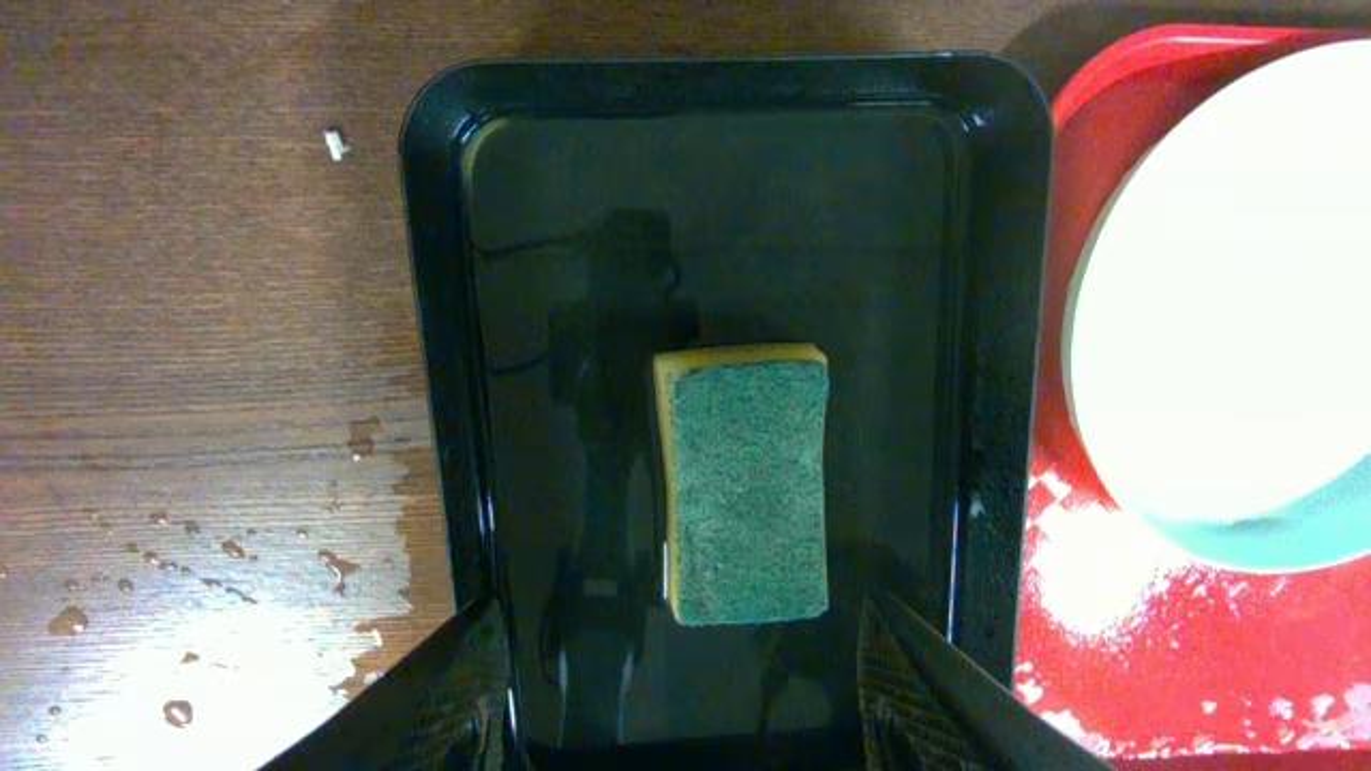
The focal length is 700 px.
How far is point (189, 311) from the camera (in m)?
0.234
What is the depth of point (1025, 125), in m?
0.213
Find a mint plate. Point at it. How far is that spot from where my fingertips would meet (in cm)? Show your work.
Where the fingertips would meet: at (681, 632), depth ≈ 9.5 cm
Mint plate: at (1222, 298), depth ≈ 26.2 cm
Ahead = object depth − fingertip depth = 26.2 − 9.5 = 16.7 cm
Right of the fingertips ≈ 20.4 cm
Down from the fingertips ≈ -6.7 cm
Distance = √(ahead² + right² + down²) = √(16.7² + 20.4² + (-6.7)²) = 27.2 cm
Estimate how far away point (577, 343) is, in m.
0.246
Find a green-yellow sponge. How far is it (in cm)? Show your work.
Pixel: (742, 487)
Edge pixels: (739, 345), (751, 623)
Apparent span = √((751 − 739)² + (623 − 345)²) = 278 px
Real span ≈ 9.6 cm
Depth = focal length × real span / apparent span = 700 × 9.6 / 278 = 24.2 cm
